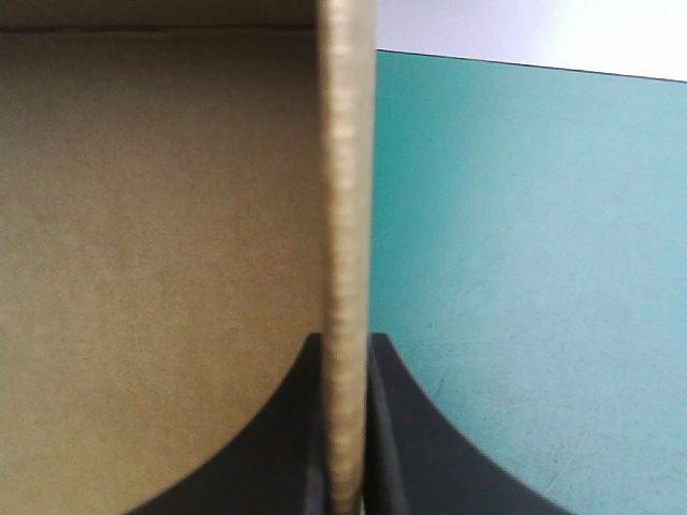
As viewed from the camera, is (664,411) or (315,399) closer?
(315,399)

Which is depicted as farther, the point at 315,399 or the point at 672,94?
the point at 672,94

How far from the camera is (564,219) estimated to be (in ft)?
1.331

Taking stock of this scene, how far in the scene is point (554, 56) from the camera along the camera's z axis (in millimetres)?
484

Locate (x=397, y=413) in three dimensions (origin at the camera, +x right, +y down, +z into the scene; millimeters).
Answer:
(9, 29, 85)

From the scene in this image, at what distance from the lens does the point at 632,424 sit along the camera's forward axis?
1.086 feet

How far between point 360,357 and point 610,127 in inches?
16.85

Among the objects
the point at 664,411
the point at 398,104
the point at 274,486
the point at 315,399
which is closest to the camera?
the point at 274,486

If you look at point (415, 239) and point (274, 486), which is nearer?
point (274, 486)

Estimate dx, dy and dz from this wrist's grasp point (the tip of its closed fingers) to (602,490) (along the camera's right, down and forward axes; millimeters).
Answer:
(153, 122, 196)

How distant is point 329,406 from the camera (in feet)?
0.272

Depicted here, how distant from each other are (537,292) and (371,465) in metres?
0.327

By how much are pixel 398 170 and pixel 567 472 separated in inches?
10.24

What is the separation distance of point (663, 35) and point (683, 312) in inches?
10.07

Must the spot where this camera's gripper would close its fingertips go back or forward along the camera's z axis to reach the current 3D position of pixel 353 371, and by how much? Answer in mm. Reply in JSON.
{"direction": "back", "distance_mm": 43}

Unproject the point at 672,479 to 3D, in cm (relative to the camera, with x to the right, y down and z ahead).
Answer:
(19.3, 14.5, 31.2)

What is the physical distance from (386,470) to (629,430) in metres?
0.324

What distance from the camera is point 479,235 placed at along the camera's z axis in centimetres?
41.7

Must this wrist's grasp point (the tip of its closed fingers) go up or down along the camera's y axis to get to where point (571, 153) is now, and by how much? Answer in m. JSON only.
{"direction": "up", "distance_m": 0.096}

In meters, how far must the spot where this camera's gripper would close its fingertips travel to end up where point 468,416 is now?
0.264

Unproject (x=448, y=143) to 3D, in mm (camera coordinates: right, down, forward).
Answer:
(93, -79, 467)

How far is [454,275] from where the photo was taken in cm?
40.6

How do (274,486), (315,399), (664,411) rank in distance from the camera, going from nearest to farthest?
(274,486)
(315,399)
(664,411)

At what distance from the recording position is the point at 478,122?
46.9 cm

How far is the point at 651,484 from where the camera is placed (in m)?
0.314

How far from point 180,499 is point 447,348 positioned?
0.338 meters

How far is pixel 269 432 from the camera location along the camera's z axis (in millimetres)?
79
